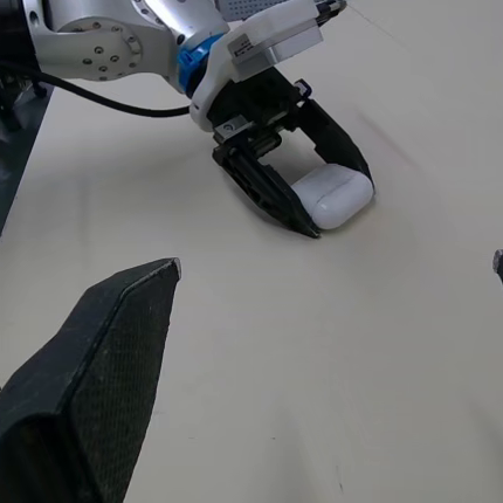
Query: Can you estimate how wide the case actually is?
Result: ~4.9 cm
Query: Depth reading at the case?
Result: ~30.8 cm
